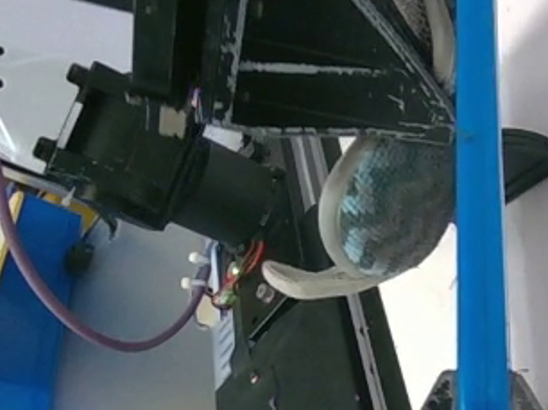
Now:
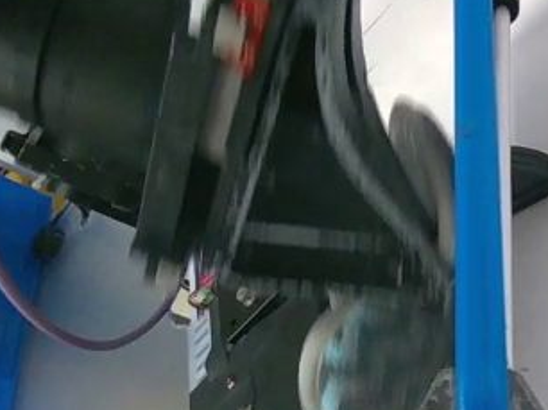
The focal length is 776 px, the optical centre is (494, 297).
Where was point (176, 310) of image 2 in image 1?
[200, 316]
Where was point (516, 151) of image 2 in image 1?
[512, 131]
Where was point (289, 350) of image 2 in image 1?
[308, 341]
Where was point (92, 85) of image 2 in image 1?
moved
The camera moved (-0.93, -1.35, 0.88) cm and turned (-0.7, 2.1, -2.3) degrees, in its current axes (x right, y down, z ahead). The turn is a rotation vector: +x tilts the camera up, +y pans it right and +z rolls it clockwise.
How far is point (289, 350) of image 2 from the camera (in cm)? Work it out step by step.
Same point in image 1: (308, 341)
Lens distortion: small
Without the rotation = (308, 341) rotated by (0.7, -2.1, 2.3) degrees = (276, 324)
Parallax in y = 324 − 350 = -26 px
Pixels from centre = 324 − 297 = 27 px
Depth = (focal length × move down − pixels from centre × move ahead) ÷ parallax = (776 × (-1.35) − 27 × 0.88) ÷ (-26) = (-1047.6 − 23.76) ÷ (-26) = -1071.36 ÷ (-26) = 41.2 cm
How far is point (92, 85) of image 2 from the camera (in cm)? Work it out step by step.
Same point in image 1: it moved, so can't triangulate
Estimated depth ≈ 19.8 cm
